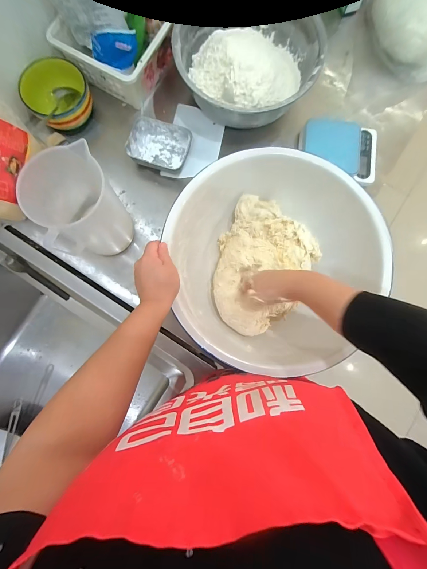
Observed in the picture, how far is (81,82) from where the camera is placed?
22.44 inches

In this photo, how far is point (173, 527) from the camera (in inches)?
5.05

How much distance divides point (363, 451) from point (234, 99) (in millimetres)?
676

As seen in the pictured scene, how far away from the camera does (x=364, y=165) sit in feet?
1.954

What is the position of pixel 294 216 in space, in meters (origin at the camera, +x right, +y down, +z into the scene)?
(0.191, -0.160, 0.591)

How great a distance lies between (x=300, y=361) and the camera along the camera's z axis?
43.4 cm

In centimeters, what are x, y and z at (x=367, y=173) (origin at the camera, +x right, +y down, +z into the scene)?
(36.3, -26.3, 59.4)

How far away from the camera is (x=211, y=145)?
622mm

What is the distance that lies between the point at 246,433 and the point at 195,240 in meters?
0.385

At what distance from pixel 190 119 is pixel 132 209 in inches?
10.84

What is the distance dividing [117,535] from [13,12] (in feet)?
2.735

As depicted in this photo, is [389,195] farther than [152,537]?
Yes

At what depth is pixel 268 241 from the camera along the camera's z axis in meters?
0.506

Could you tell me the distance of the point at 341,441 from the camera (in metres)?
0.162

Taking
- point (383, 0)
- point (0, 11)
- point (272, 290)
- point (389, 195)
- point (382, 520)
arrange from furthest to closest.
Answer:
point (389, 195) > point (383, 0) > point (0, 11) > point (272, 290) > point (382, 520)

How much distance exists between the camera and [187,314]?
1.404ft

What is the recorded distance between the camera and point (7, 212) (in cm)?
54.8

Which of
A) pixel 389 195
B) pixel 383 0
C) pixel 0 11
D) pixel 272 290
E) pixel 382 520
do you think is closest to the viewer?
pixel 382 520

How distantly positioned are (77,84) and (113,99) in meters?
0.092

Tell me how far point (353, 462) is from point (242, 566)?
0.080 metres

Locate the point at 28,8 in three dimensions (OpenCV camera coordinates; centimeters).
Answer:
(-37.8, -56.4, 51.4)

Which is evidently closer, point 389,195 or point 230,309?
point 230,309

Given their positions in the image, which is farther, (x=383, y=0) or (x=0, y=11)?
(x=383, y=0)
